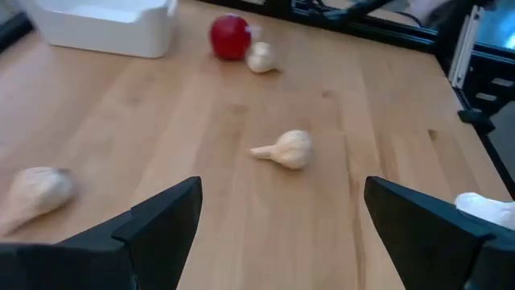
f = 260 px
1. Determine how far the end effector tips are from the red tomato @ (229, 33). In cm, please. Number only.
35.2
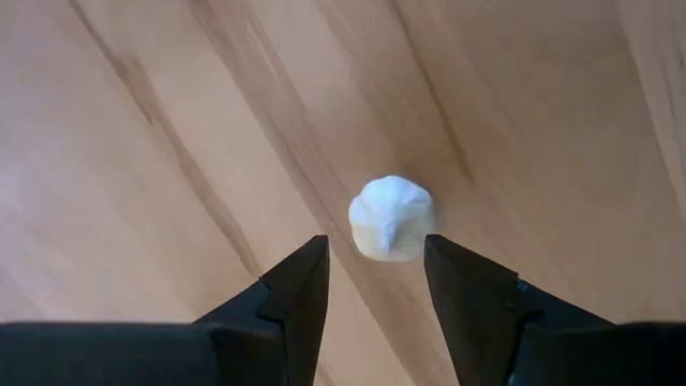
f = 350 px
2. Determine how far the end effector tips are from the whitish garlic bulb @ (391, 208). In cm, please. Number only.
2.4
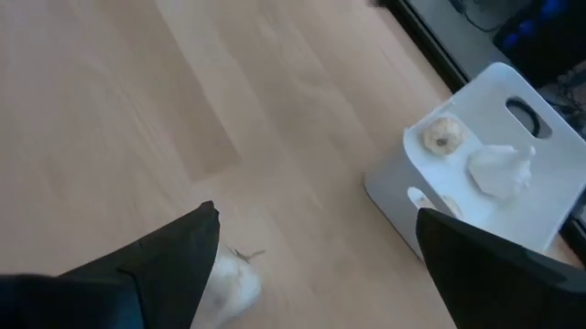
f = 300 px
3. Determine how far the end effector tips are from the whitish garlic bulb @ (444, 136). In cm, please. Number only.
24.5
